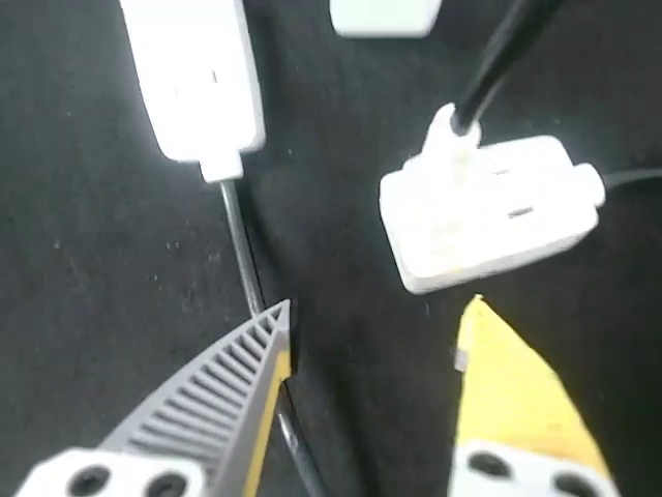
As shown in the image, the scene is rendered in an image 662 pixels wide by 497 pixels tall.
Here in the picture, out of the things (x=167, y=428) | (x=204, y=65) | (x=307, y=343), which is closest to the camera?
(x=167, y=428)

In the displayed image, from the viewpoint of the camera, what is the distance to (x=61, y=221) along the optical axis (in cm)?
14.4

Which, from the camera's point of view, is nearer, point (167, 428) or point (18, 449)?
point (167, 428)

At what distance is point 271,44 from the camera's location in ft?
0.449

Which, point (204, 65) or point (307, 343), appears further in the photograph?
point (307, 343)

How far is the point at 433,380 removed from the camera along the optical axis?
139 millimetres

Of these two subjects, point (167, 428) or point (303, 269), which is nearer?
point (167, 428)

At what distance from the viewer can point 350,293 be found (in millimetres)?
139

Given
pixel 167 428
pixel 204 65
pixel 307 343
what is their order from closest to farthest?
pixel 167 428 → pixel 204 65 → pixel 307 343

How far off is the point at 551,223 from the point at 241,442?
8.8 centimetres

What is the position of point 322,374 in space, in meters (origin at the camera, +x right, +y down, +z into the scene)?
(0.001, 0.039, 0.141)

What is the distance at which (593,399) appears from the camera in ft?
0.448

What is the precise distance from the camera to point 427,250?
11.8cm

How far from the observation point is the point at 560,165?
0.388 feet

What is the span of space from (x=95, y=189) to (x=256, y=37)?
6.6 centimetres

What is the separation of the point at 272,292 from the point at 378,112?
61mm

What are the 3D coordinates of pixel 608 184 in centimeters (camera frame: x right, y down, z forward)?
(8.1, -1.6, 13.3)

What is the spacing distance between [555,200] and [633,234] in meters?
0.036

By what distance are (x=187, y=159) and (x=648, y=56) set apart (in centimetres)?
13.2

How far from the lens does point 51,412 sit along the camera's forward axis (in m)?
0.147

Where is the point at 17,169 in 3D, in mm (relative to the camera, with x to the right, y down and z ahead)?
(-93, -22, 144)

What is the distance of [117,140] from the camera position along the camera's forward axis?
0.142 m
